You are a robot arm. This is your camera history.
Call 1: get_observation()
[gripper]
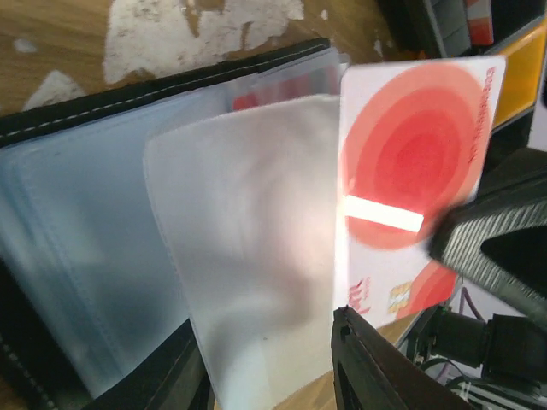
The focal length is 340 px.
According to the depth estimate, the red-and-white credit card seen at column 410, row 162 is 92 mm from the camera.
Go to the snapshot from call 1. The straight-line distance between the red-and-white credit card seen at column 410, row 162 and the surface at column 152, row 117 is 70 mm.
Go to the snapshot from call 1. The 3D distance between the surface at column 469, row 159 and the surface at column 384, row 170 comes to 32 mm.
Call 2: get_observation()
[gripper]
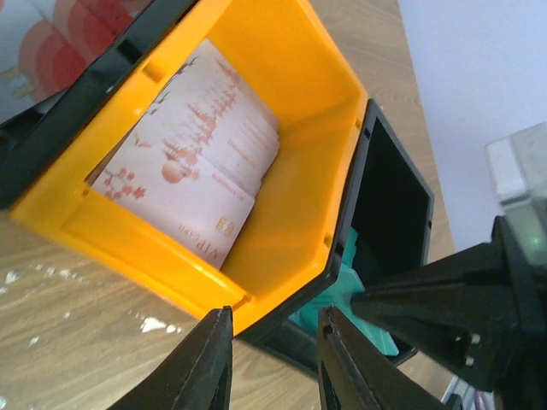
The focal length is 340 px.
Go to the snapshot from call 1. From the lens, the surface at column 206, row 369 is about 87 mm away.
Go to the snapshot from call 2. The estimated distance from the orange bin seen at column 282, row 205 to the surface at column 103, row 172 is 102 mm.
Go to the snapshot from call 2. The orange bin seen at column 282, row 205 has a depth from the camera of 210 mm.
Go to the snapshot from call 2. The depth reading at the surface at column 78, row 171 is 112 mm.
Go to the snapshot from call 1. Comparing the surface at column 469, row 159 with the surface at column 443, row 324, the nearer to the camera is the surface at column 469, row 159.
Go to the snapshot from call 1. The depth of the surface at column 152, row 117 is 87 mm.
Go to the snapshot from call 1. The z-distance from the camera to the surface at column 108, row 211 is 82 mm.
